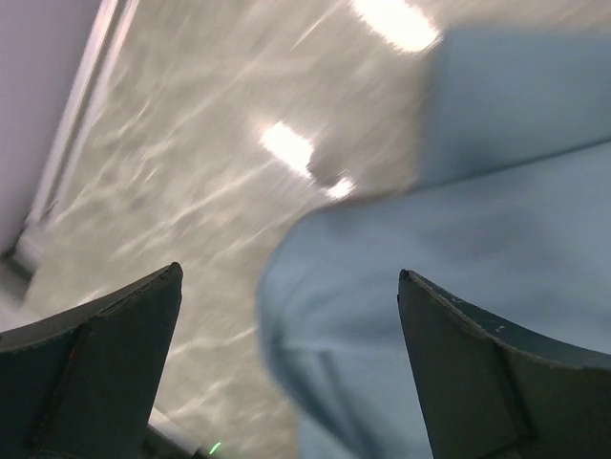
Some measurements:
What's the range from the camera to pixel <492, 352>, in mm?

75 millimeters

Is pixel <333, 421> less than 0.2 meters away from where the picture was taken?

No

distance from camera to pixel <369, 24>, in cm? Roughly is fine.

19 centimeters

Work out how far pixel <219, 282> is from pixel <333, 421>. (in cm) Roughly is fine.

15 centimeters

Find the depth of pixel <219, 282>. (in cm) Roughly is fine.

28 centimeters

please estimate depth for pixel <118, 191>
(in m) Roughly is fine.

0.27 meters

